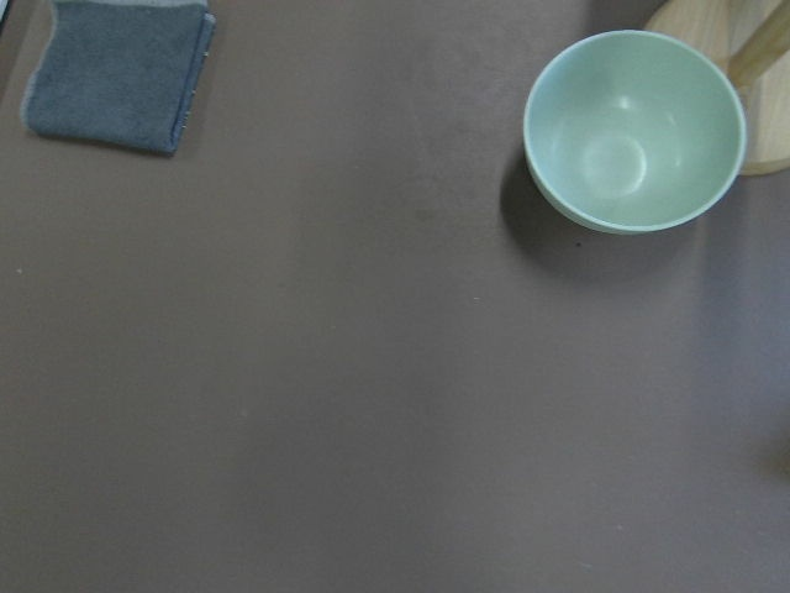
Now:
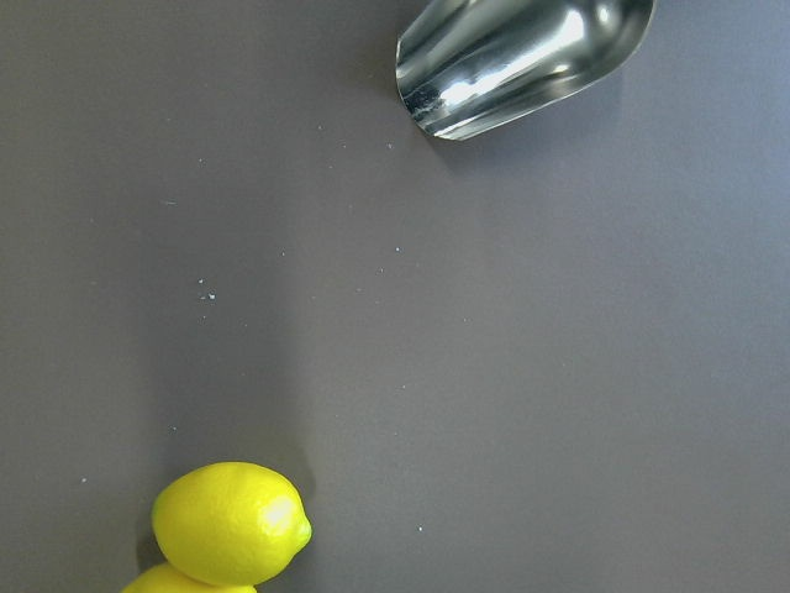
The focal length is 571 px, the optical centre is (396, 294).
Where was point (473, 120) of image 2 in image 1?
out of view
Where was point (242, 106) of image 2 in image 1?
[667, 485]
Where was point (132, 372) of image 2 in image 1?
out of view
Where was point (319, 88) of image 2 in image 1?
[742, 477]
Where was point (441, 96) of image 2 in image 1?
out of view
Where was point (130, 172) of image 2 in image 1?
[555, 533]
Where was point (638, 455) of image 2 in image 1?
out of view
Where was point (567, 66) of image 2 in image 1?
out of view
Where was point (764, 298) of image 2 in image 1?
out of view
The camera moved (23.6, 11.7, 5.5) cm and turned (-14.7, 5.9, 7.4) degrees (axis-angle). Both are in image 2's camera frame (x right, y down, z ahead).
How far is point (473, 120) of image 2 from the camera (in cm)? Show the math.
Same point in image 1: out of view, so can't triangulate
Depth by eye ≈ 33.5 cm
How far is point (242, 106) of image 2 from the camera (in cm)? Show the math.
Same point in image 1: (667, 485)
Lens distortion: small
Without the rotation = (667, 485) rotated by (14.7, -5.9, -7.4) degrees = (600, 298)
Shift in x = 600 − 242 = 358 px
Pixels from centre = 600 − 396 = 204 px
Depth = (focal length × move right − pixels from centre × move ahead) ÷ shift = (571 × 23.6 − 204 × 5.5) ÷ 358 = (13475.6 − 1122) ÷ 358 = 12353.6 ÷ 358 = 34.5 cm
